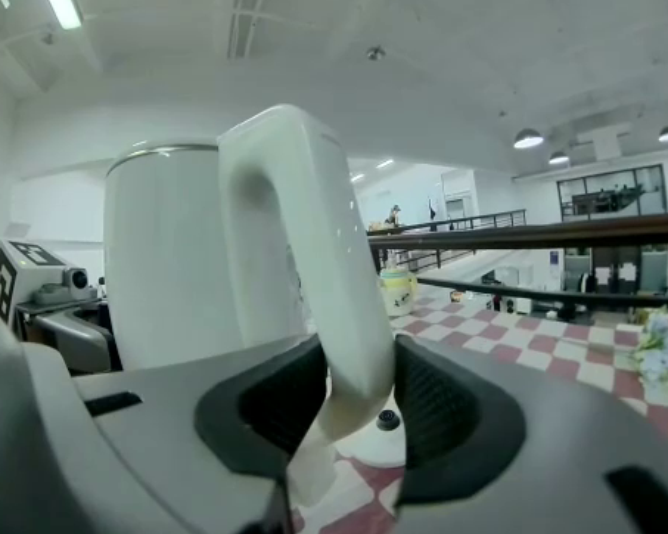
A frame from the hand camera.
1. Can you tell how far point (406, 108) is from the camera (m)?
2.83
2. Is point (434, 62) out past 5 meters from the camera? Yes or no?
No.
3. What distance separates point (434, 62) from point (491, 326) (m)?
3.51
